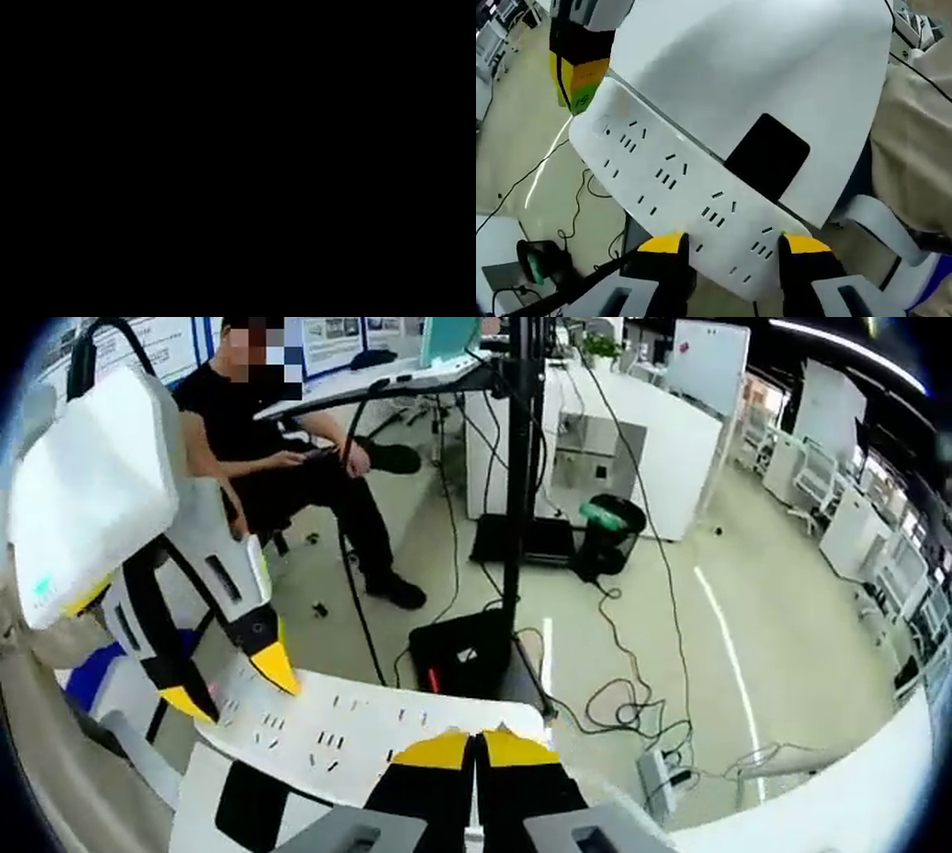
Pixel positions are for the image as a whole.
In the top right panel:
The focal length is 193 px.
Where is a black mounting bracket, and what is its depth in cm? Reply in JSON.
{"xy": [768, 155], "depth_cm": 14.6}
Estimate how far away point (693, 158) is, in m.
0.13
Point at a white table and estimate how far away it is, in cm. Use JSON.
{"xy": [764, 27], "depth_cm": 18.1}
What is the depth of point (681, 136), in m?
0.14
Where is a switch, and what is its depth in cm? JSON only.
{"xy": [603, 123], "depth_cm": 13.5}
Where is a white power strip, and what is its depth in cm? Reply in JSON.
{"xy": [677, 178], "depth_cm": 12.7}
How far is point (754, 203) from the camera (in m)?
0.12
